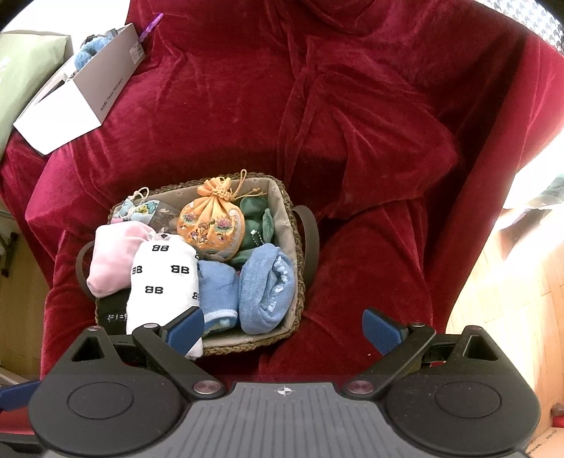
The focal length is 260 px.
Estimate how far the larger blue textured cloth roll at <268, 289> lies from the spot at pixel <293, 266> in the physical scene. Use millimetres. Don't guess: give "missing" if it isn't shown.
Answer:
Approximately 34 millimetres
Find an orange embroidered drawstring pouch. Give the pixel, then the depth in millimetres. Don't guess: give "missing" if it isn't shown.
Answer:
<212, 224>, 263 millimetres
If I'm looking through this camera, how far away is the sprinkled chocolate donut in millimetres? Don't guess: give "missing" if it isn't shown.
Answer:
missing
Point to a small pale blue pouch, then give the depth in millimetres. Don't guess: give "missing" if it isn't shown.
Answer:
<139, 208>, 284 millimetres
